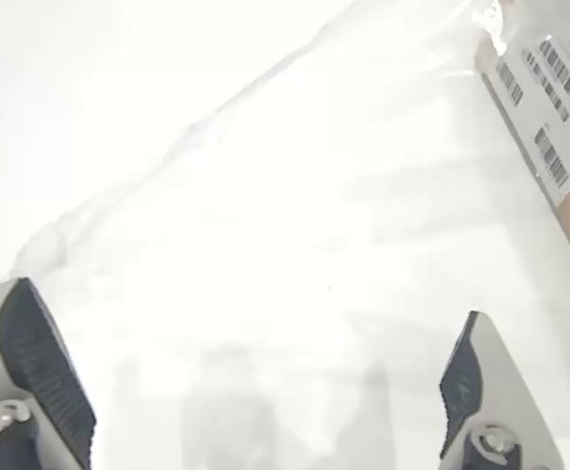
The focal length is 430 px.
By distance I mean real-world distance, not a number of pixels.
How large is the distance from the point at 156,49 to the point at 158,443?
10.76 inches

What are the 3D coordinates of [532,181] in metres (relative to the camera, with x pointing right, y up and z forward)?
(0.128, 0.027, 0.235)

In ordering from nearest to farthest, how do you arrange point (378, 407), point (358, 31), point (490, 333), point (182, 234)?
point (490, 333) < point (378, 407) < point (182, 234) < point (358, 31)

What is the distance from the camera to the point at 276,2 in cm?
34.0

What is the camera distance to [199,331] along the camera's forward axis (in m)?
0.204

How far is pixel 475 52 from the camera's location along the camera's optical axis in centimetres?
29.2

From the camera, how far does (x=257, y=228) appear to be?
0.234 m

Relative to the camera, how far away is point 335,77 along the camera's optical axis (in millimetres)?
292

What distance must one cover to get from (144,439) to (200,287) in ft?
0.256

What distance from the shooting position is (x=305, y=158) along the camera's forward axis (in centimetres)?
25.7

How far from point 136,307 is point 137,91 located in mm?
164

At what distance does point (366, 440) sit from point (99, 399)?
12.3cm

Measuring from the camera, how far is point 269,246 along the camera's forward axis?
227 millimetres

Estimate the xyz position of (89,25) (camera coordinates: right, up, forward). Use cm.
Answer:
(-15.6, 16.6, 34.7)

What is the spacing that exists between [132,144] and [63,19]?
166 mm

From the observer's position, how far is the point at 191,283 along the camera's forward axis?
0.717 feet

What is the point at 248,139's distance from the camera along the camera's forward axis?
0.269m

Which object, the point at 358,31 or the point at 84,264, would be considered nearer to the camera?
the point at 84,264

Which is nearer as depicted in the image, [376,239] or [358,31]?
[376,239]

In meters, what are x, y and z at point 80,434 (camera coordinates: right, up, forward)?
(-0.049, -0.048, 0.094)

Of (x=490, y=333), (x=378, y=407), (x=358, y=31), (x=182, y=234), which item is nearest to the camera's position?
(x=490, y=333)

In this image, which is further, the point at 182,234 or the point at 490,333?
the point at 182,234

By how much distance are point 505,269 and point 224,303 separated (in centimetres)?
13.6
